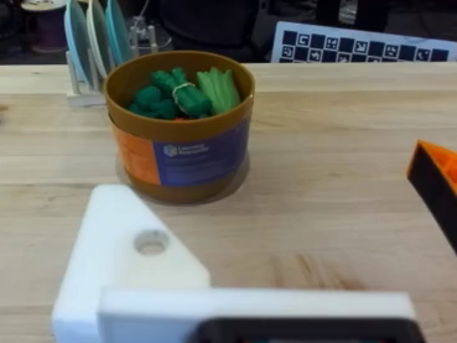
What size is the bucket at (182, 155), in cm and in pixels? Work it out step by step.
Real size ≈ 12.0 cm
Edges: (113, 127), (248, 127)
Apparent size = 248 − 113 = 135 px
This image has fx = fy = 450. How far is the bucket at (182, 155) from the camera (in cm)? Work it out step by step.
Depth = focal length × real size / apparent size = 450 × 12.0 / 135 = 40.0 cm
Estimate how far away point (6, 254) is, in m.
0.37
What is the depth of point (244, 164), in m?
0.47
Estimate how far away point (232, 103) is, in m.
0.42
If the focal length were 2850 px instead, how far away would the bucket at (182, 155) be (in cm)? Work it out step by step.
Depth = focal length × real size / apparent size = 2850 × 12.0 / 135 = 253.3 cm
